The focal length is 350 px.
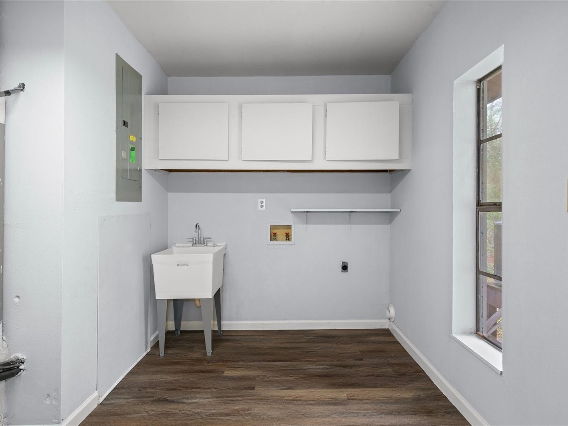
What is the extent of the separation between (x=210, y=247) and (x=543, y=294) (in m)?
2.60

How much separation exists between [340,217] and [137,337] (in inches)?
85.3

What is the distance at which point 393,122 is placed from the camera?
9.97 feet

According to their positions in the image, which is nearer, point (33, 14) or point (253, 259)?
point (33, 14)

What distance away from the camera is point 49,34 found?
6.15ft

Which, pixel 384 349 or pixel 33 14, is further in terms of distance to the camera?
pixel 384 349

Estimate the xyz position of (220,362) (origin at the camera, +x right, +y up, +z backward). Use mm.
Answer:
(-522, -1219, -2852)

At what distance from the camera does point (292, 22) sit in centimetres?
260

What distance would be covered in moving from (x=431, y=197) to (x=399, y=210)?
69cm

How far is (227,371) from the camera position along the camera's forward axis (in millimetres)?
2692

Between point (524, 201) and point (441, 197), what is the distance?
826 millimetres

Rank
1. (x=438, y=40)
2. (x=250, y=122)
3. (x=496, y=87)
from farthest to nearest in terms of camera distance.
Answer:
(x=250, y=122) → (x=438, y=40) → (x=496, y=87)

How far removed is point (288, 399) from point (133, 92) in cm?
257

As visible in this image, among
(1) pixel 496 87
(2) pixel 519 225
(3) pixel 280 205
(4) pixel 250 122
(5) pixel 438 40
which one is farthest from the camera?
(3) pixel 280 205

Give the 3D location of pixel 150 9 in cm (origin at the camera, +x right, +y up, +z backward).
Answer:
(-92, 141, -243)

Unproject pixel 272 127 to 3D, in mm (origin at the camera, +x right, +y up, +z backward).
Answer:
(-98, 749, -3072)

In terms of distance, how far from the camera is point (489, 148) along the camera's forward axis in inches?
85.6

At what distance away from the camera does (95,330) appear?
2204 mm

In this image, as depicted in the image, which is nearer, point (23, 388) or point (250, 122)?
point (23, 388)

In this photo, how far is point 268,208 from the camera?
3.61m

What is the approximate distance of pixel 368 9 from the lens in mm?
2430

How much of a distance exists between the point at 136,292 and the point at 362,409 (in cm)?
189

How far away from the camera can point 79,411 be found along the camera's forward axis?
2.03m
